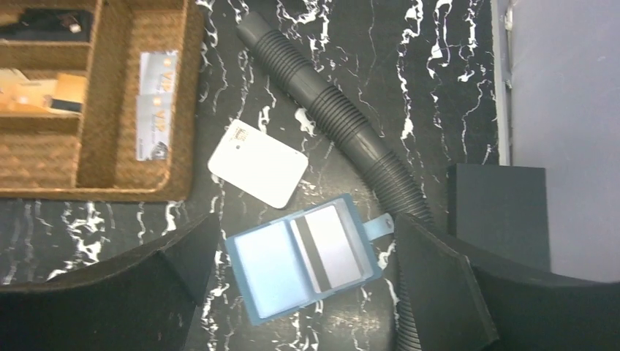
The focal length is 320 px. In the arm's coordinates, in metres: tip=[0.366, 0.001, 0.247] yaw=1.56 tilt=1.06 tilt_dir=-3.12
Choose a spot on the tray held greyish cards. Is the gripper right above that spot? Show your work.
Tray held greyish cards: at (156, 102)
Going straight down, the gripper lands at: (312, 229)
Gap right in the image ≈ -0.197 m
Gap up in the image ≈ 0.161 m
Image right, in the arm's axes = (cos(yaw), sin(yaw)) = (cos(1.56), sin(1.56)) = (0.011, 1.000)
Image up, in the arm's axes = (-sin(yaw), cos(yaw)) = (-1.000, 0.011)
Move = gap right × image right + gap up × image up = -0.197 × (0.011, 1.000) + 0.161 × (-1.000, 0.011) = (-0.163, -0.195) m
New position = tip + move = (0.366, 0.001) + (-0.163, -0.195) = (0.203, -0.194) m
Length of the move = √((-0.163)² + (-0.195)²) = 0.254 m
Lined up (within 0.02 m)? 0.254 ≥ 0.02, so no
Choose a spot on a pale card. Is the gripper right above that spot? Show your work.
Pale card: at (333, 247)
Going straight down, the gripper lands at: (312, 229)
Gap right in the image ≈ 0.023 m
Gap up in the image ≈ -0.020 m
Image right, in the arm's axes = (cos(yaw), sin(yaw)) = (cos(1.56), sin(1.56)) = (0.011, 1.000)
Image up, in the arm's axes = (-sin(yaw), cos(yaw)) = (-1.000, 0.011)
Move = gap right × image right + gap up × image up = 0.023 × (0.011, 1.000) + (-0.020) × (-1.000, 0.011) = (0.020, 0.023) m
New position = tip + move = (0.366, 0.001) + (0.020, 0.023) = (0.386, 0.024) m
Length of the move = √(0.020² + 0.023²) = 0.030 m
Lined up (within 0.02 m)? 0.030 ≥ 0.02, so no
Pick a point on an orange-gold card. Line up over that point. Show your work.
Orange-gold card: at (44, 91)
Going straight down, the gripper lands at: (312, 229)
Gap right in the image ≈ -0.342 m
Gap up in the image ≈ 0.177 m
Image right, in the arm's axes = (cos(yaw), sin(yaw)) = (cos(1.56), sin(1.56)) = (0.011, 1.000)
Image up, in the arm's axes = (-sin(yaw), cos(yaw)) = (-1.000, 0.011)
Move = gap right × image right + gap up × image up = -0.342 × (0.011, 1.000) + 0.177 × (-1.000, 0.011) = (-0.181, -0.340) m
New position = tip + move = (0.366, 0.001) + (-0.181, -0.340) = (0.185, -0.339) m
Length of the move = √((-0.181)² + (-0.340)²) = 0.385 m
Lined up before moving (within 0.02 m)? 0.385 ≥ 0.02, so no
